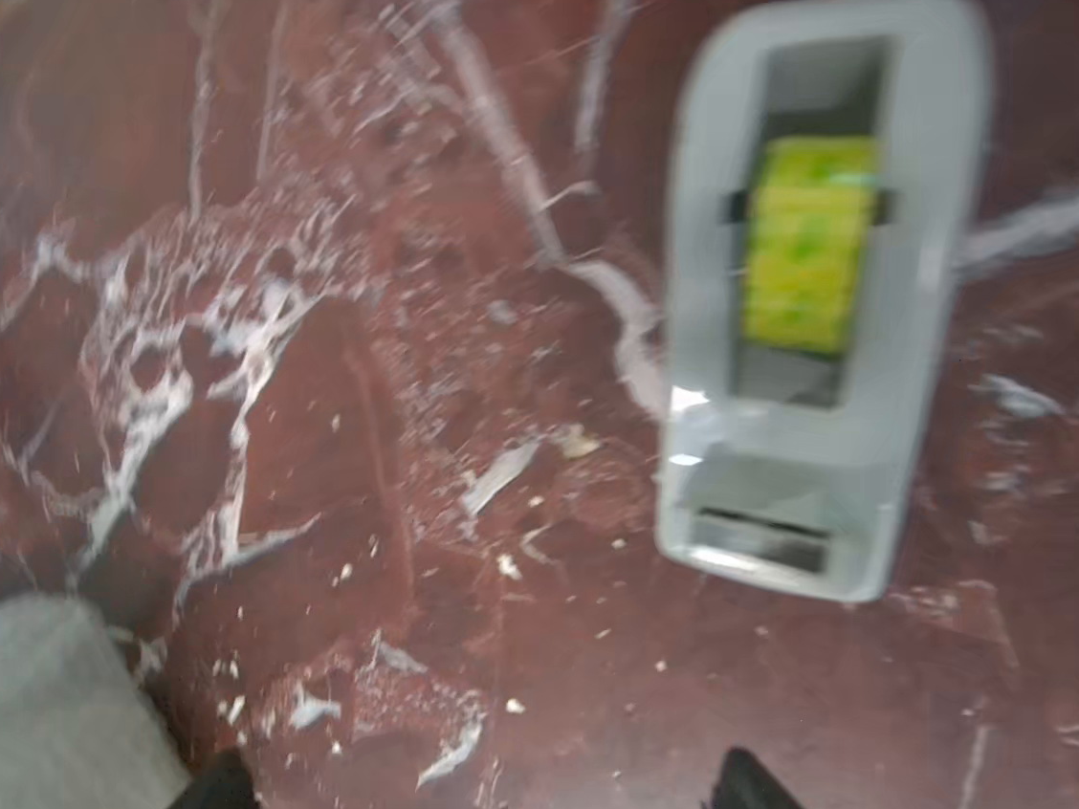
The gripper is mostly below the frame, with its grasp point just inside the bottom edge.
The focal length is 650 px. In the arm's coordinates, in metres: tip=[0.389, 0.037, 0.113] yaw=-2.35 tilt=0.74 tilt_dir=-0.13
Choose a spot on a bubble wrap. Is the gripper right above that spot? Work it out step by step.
Bubble wrap: pixel (5, 752)
Going straight down, the gripper lands at: (656, 642)
Offset right in the image ≈ -0.205 m
Offset up in the image ≈ -0.045 m
Image right, in the arm's axes = (cos(yaw), sin(yaw)) = (cos(-2.35), sin(-2.35)) = (-0.703, -0.711)
Image up, in the arm's axes = (-sin(yaw), cos(yaw)) = (0.711, -0.703)
Move = offset right · image right + offset up · image up = -0.205 · (-0.703, -0.711) + (-0.045) · (0.711, -0.703) = (0.112, 0.177) m
New position = tip + move = (0.389, 0.037) + (0.112, 0.177) = (0.501, 0.214) m
Length of the move = √(0.112² + 0.177²) = 0.209 m
Lined up (within 0.02 m)? 0.209 ≥ 0.02, so no
